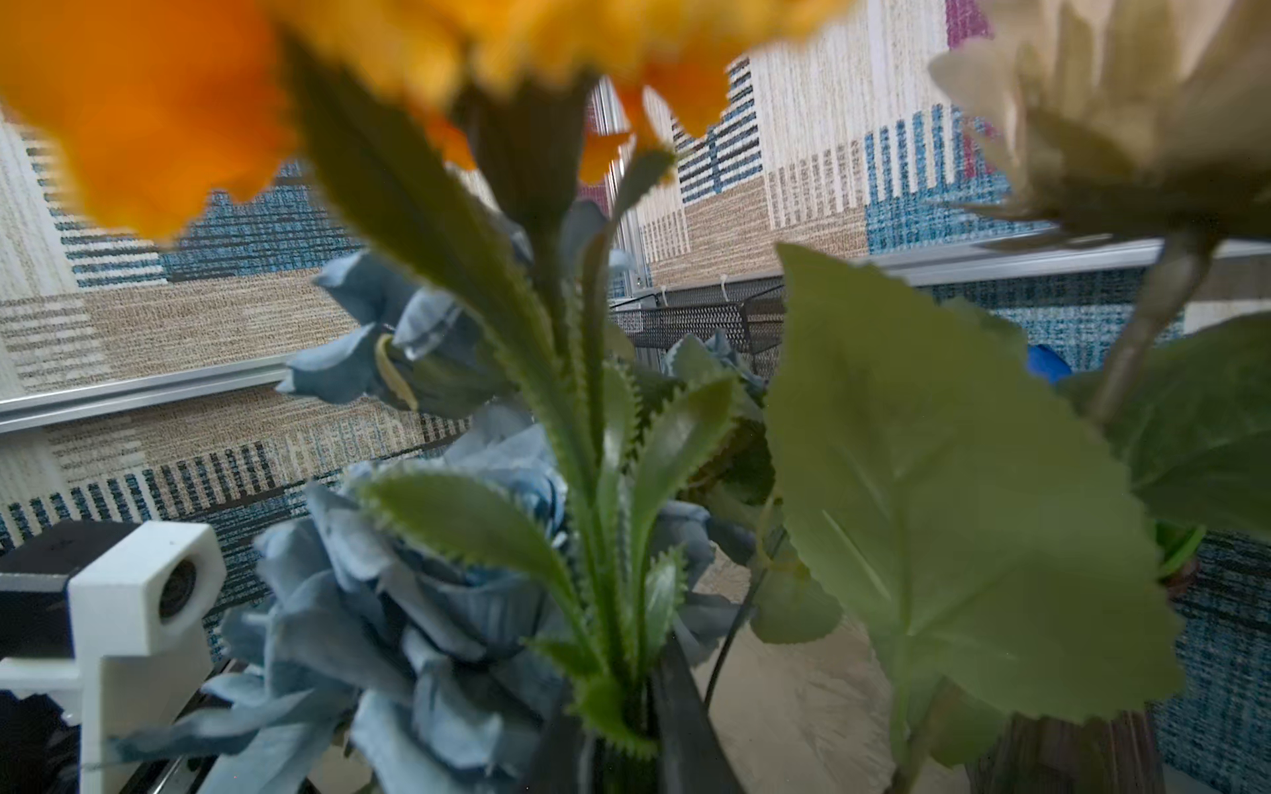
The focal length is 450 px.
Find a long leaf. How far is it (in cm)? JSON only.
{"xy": [964, 514], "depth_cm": 8.4}
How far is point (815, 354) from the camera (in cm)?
8.7
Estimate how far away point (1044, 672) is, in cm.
8.1
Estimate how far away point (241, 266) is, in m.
0.55
